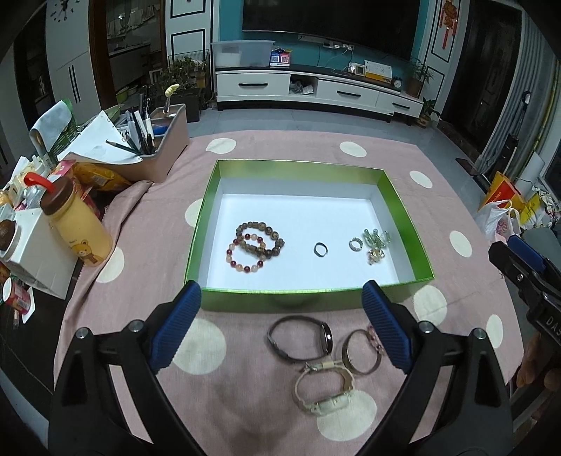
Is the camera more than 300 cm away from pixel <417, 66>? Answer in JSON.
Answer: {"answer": false}
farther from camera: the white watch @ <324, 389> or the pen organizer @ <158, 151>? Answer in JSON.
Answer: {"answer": "pen organizer"}
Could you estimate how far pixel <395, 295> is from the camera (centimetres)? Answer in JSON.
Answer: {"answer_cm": 22.1}
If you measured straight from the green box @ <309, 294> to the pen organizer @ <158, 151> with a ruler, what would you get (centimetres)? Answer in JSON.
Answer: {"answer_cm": 34.5}
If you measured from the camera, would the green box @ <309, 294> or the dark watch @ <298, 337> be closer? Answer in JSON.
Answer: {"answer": "green box"}
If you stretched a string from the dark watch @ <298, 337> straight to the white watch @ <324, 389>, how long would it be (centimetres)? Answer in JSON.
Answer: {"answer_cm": 7.2}
